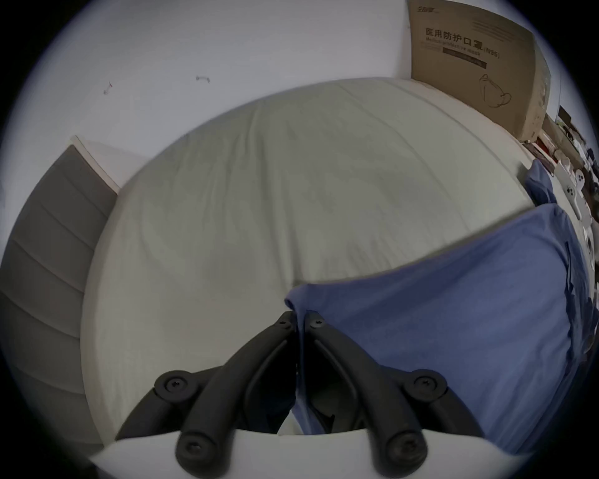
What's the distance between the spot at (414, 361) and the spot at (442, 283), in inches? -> 3 inches
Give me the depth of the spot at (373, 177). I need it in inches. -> 7 inches
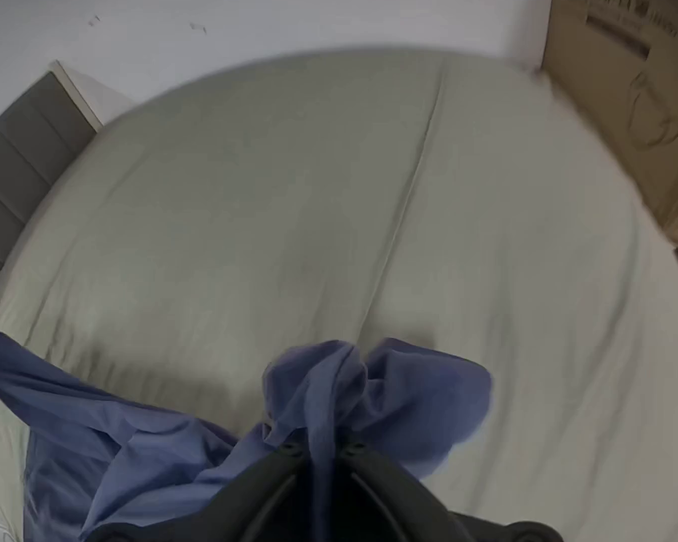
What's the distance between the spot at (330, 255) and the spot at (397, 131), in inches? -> 9 inches
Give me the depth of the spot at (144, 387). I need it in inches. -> 8 inches
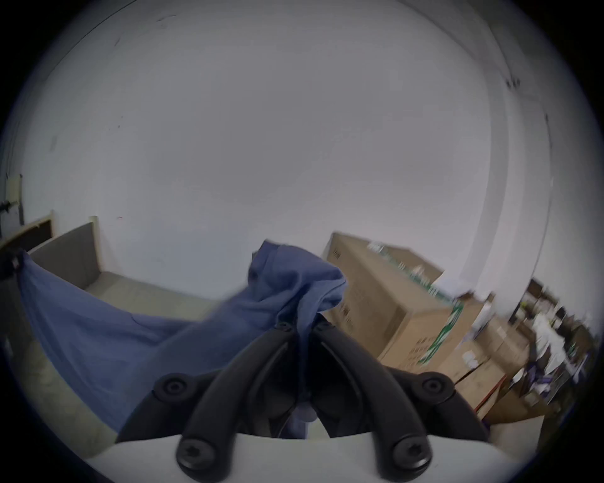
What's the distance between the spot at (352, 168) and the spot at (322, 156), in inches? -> 6 inches
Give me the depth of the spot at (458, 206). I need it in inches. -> 38 inches
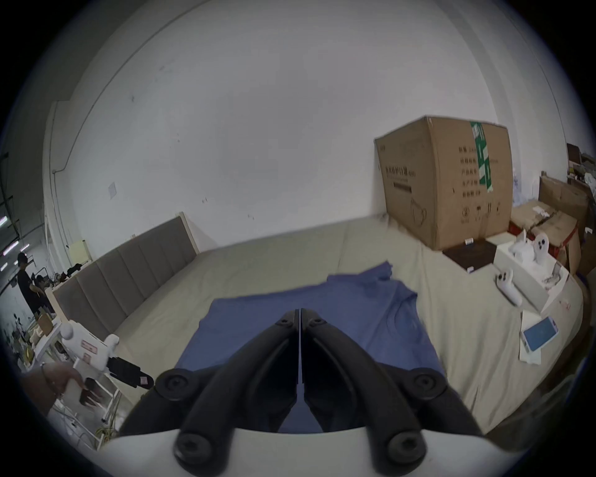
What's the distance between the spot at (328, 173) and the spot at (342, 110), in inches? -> 17 inches
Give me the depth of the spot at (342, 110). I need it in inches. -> 35 inches
